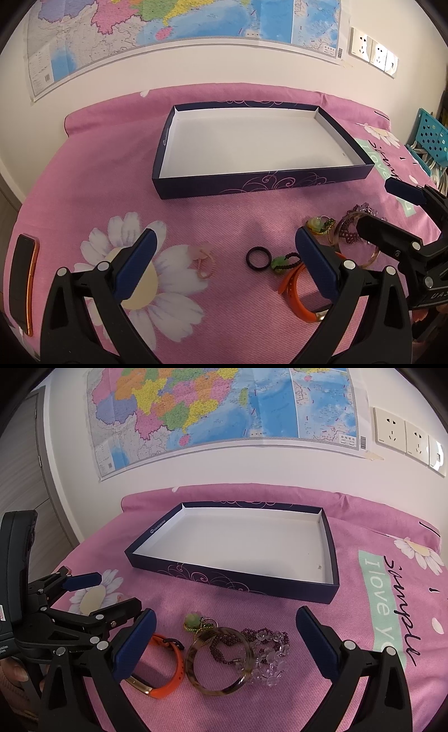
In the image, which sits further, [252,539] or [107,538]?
[107,538]

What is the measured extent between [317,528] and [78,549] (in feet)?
1.96

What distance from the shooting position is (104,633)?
0.09 meters

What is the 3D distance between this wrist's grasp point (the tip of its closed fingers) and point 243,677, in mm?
56

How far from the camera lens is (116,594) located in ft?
0.71

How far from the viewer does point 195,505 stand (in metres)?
0.36

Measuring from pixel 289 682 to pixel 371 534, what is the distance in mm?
295

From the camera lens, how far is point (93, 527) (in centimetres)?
86.9

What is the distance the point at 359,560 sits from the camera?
0.20m

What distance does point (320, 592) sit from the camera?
0.503ft

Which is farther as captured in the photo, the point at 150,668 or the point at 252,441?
the point at 252,441

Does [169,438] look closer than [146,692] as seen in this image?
No

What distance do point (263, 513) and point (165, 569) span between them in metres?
0.20

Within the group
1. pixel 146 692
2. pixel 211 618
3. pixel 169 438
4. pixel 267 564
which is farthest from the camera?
pixel 169 438

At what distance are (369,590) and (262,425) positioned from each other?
361 millimetres

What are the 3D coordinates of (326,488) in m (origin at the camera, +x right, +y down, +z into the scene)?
(0.226, -0.161, 0.308)

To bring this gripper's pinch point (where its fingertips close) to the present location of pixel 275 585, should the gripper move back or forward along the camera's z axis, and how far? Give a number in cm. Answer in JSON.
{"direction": "forward", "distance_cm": 4.1}

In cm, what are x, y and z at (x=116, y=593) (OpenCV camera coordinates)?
(-16.3, 4.8, 21.8)

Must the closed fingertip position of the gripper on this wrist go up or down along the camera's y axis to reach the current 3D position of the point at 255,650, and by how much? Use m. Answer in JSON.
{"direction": "down", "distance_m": 0.044}

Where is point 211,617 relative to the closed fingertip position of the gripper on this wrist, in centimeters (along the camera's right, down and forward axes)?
(-1.5, 2.2, 4.5)

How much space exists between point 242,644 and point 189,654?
4.9 cm

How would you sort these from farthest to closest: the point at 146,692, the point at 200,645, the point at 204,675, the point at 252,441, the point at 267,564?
the point at 252,441, the point at 267,564, the point at 200,645, the point at 204,675, the point at 146,692

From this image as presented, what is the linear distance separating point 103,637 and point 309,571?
0.23 m

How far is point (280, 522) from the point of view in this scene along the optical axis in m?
0.29

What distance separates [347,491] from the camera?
0.29 m

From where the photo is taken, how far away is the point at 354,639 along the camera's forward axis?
0.12 metres

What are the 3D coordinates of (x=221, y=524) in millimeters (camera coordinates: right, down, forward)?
(-6, -71, 319)
